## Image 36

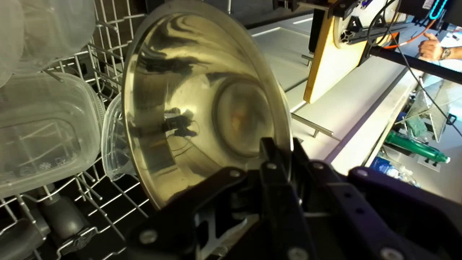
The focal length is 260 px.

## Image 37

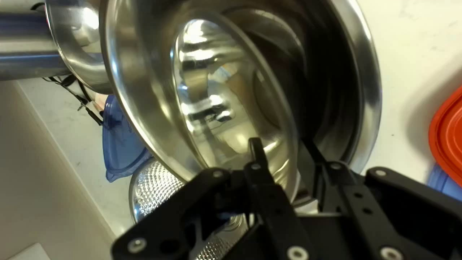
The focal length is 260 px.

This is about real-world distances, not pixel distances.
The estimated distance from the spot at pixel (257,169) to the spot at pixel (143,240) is 6 cm.
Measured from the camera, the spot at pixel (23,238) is 39 cm away.
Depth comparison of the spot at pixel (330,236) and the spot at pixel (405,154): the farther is the spot at pixel (405,154).
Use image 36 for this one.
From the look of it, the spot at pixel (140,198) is 55 cm from the camera.
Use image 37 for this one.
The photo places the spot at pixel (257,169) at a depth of 12 cm.
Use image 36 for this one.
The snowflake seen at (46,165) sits 34 cm from the camera.
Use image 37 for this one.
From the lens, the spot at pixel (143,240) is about 8 cm away.
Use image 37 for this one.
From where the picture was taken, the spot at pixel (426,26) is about 25 cm away.
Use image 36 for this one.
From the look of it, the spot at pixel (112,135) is 42 cm from the camera.
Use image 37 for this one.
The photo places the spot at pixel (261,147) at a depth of 15 cm.
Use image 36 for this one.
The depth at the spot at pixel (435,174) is 156 cm.
